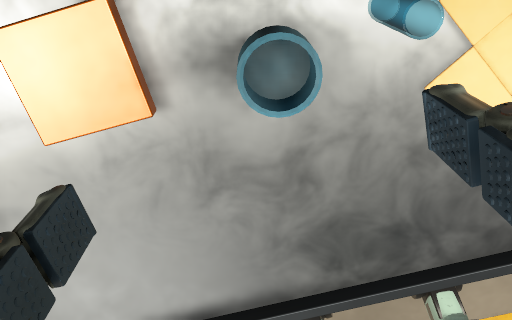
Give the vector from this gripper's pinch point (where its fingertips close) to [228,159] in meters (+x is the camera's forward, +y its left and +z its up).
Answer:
(0.230, 0.023, 0.003)

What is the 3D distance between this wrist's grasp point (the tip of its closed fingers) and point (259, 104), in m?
0.180

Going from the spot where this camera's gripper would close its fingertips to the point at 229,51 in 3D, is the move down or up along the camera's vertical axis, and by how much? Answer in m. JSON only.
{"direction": "up", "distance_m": 0.092}

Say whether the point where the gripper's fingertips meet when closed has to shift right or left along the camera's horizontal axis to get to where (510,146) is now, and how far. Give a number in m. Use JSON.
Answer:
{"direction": "right", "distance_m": 0.067}

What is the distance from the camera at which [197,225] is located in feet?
1.410

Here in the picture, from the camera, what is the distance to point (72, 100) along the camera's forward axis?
0.356 meters

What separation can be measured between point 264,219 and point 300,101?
0.450 feet

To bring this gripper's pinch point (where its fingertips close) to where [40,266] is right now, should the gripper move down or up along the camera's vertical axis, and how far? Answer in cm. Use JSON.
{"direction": "down", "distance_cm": 3.4}

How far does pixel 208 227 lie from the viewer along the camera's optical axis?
0.431m

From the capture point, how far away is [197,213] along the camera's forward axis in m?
0.424

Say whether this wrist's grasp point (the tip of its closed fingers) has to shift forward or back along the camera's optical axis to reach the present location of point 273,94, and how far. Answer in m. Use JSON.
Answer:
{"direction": "forward", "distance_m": 0.200}

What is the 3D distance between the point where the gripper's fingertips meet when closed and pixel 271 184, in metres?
0.243

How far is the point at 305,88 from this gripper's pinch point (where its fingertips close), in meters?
0.201

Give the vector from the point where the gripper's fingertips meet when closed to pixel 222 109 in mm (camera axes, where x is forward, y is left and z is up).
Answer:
(210, 26, 46)

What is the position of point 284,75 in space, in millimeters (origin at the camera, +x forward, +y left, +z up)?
(363, -24, 71)

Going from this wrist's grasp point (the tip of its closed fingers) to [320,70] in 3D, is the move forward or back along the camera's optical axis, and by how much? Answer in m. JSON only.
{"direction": "forward", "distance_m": 0.158}

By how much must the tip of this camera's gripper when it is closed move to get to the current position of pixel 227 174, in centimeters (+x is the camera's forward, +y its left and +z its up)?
(23.7, 2.4, -1.1)

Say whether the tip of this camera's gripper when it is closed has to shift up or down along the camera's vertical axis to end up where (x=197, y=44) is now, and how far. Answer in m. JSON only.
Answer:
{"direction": "up", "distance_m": 0.097}

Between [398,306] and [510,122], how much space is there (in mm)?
1556

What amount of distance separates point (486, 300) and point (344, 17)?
1.506 metres
